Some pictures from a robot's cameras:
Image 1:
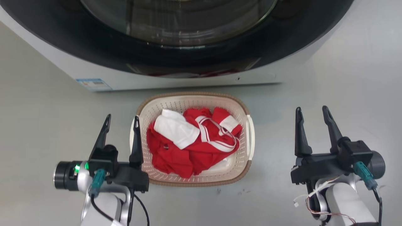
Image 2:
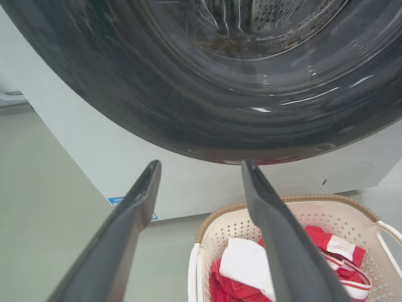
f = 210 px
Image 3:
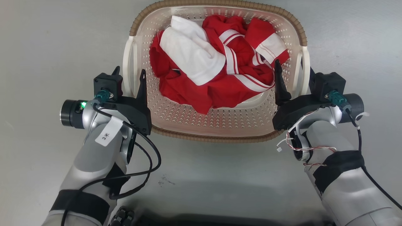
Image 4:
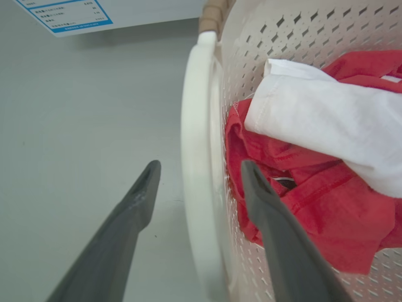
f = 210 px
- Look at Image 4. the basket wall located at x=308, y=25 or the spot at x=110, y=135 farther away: The spot at x=110, y=135.
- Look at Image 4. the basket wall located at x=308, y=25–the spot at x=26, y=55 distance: 13.8 in.
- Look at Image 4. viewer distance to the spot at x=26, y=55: 11.0 in.
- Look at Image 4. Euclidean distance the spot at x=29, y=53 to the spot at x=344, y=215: 16.0 in.
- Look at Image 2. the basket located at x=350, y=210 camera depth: 13.1 in.
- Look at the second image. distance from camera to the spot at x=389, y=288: 11.0 in.
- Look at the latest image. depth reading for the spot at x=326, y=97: 4.8 in.
